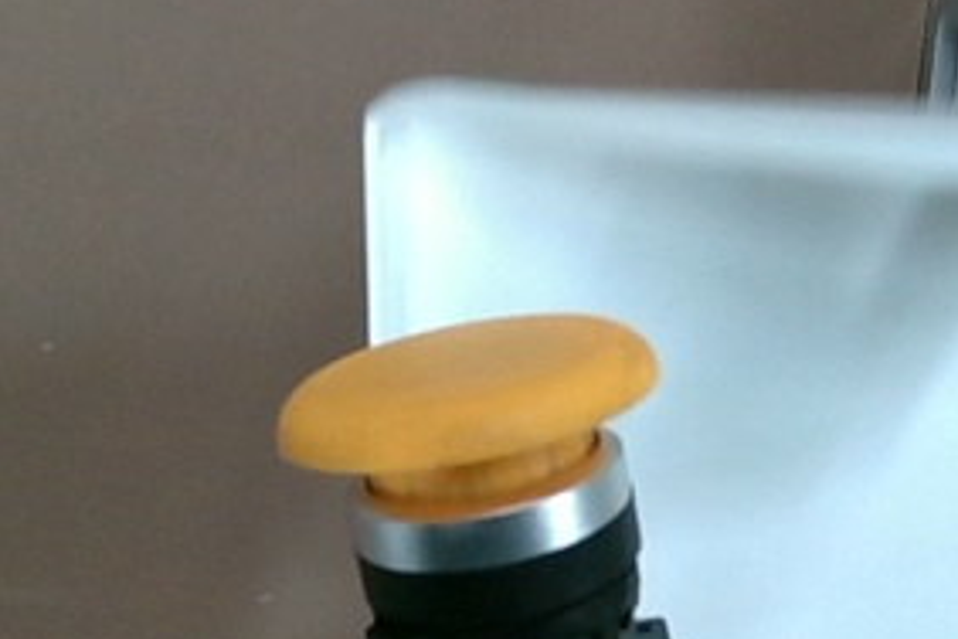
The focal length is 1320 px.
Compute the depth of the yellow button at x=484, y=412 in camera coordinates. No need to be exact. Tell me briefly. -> About 5 inches.
